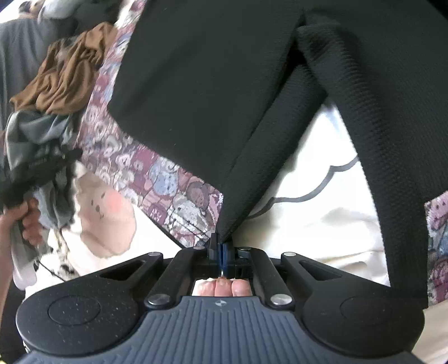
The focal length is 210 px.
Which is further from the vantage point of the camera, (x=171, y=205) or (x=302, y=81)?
(x=171, y=205)

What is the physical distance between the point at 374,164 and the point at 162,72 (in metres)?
0.222

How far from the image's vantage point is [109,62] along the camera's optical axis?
0.901 feet

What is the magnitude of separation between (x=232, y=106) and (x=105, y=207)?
0.254 metres

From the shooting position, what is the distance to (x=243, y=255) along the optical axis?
0.104 metres

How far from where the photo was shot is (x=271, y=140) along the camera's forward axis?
0.135 m

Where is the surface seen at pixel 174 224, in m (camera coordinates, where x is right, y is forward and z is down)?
(-0.047, 0.201, 0.035)

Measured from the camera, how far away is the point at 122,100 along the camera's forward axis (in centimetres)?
24.2

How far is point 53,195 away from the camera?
0.345 metres

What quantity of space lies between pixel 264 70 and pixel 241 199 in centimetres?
10.3

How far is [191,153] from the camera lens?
0.187m

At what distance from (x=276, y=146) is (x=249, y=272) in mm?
82

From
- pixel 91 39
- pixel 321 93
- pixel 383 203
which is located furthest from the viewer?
pixel 91 39

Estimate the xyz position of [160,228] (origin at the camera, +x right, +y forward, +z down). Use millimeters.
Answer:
(-66, 214, 41)

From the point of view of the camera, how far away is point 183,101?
187 mm

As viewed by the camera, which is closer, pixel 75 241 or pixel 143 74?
pixel 143 74

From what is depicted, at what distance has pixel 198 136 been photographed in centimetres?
18.0
